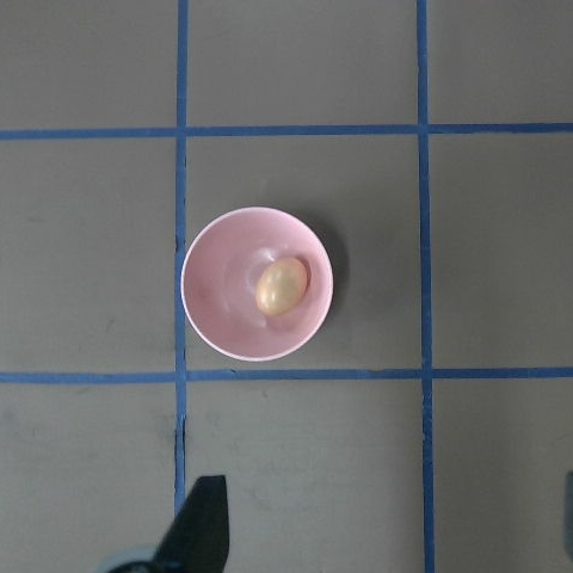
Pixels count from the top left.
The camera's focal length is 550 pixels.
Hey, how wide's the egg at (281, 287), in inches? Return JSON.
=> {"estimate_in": 1.7}
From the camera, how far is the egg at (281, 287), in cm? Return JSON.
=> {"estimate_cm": 47.4}
